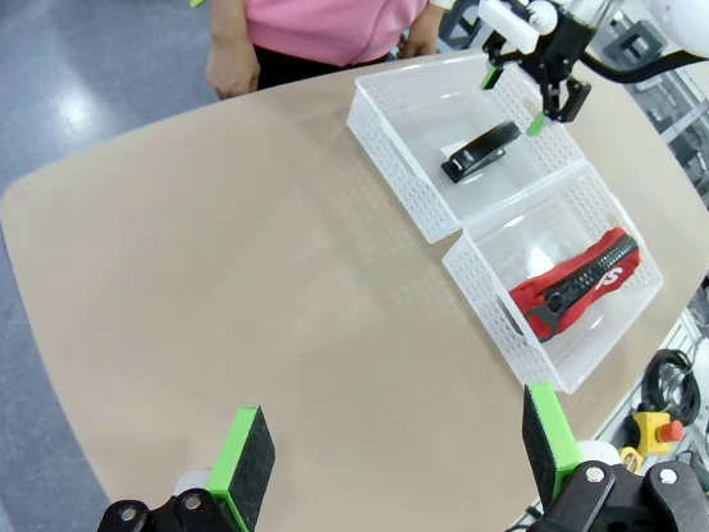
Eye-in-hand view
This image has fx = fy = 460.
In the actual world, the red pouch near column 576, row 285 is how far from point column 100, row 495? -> 124 cm
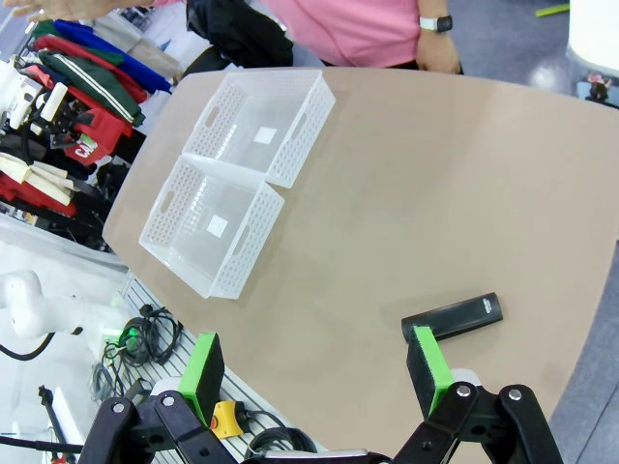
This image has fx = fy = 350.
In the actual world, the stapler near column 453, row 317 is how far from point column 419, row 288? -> 8 cm
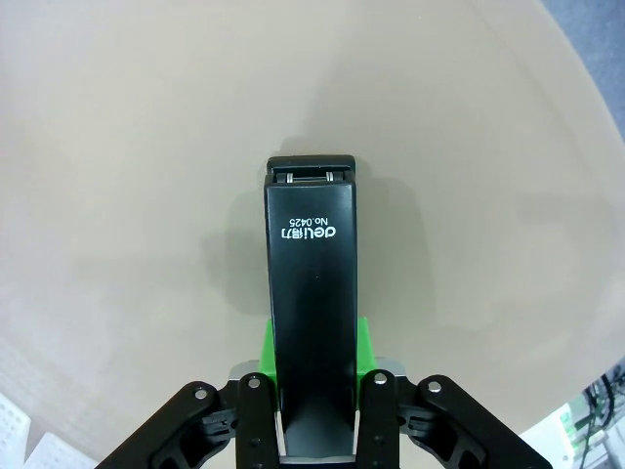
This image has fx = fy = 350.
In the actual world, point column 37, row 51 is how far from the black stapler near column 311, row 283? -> 16 cm
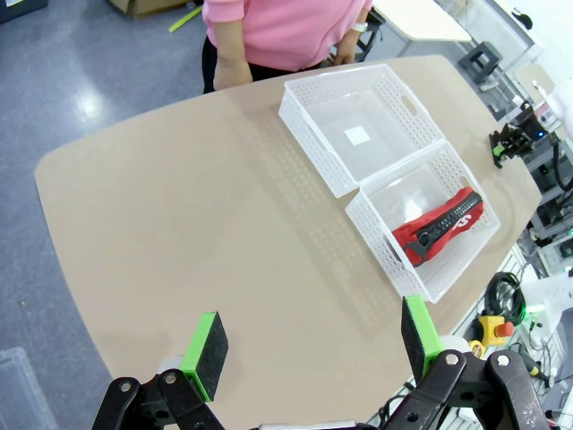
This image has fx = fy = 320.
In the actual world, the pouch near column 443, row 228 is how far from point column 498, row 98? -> 346 cm
